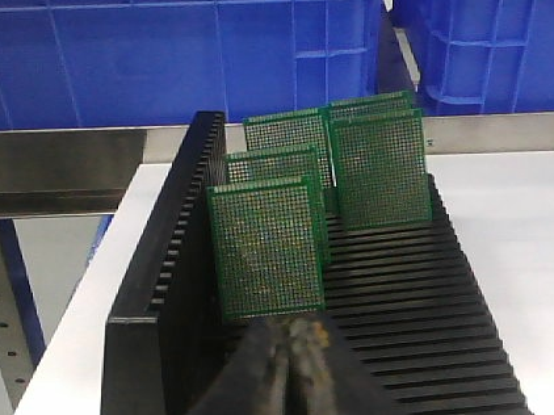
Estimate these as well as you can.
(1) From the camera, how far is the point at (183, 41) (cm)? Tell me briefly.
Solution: Maybe 56.1 centimetres.
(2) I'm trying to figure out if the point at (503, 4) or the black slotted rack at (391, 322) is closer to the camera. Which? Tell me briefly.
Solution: It looks like the black slotted rack at (391, 322) is nearer.
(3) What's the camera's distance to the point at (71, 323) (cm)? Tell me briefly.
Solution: Its depth is about 40.6 centimetres.
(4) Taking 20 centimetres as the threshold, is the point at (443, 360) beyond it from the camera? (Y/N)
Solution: Y.
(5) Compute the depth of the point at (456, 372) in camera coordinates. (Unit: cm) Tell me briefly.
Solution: Approximately 30.5 centimetres.
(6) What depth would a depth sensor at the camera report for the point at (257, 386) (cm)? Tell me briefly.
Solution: 9.1 centimetres, roughly.
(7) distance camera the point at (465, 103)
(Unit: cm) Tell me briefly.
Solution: Somewhere near 59.3 centimetres.
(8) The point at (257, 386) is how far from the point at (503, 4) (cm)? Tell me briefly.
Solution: Just about 52.4 centimetres.
